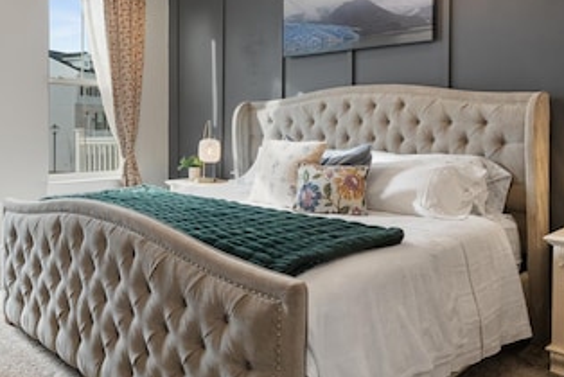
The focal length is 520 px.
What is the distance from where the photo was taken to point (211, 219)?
2284 mm

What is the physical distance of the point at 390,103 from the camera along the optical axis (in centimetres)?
368

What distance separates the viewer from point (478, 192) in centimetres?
308

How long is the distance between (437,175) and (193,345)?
1771mm

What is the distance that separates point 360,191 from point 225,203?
0.74 metres

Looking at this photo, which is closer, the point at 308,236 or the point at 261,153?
the point at 308,236

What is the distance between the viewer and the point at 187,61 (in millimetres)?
5061

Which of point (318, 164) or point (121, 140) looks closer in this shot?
point (318, 164)

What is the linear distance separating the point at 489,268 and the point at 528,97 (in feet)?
3.52

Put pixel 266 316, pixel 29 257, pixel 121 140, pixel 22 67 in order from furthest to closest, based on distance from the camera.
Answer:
pixel 121 140
pixel 22 67
pixel 29 257
pixel 266 316

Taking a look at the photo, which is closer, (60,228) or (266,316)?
(266,316)

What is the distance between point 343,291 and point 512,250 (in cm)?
161

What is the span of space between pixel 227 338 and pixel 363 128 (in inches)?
94.6

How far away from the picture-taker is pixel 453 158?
3.20 metres

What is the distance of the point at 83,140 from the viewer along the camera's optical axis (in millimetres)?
4711

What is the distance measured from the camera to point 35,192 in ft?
13.8

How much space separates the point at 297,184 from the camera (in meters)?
3.19

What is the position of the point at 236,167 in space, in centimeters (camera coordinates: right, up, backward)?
(-41, 19, -452)

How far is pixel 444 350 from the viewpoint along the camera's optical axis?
227 cm

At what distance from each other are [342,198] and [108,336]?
1.44 m

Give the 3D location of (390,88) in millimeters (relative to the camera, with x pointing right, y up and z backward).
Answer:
(697, 685, -3706)

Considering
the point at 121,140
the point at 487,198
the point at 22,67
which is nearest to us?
the point at 487,198

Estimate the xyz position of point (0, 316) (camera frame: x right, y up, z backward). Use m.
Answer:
(-1.68, -0.78, -2.97)
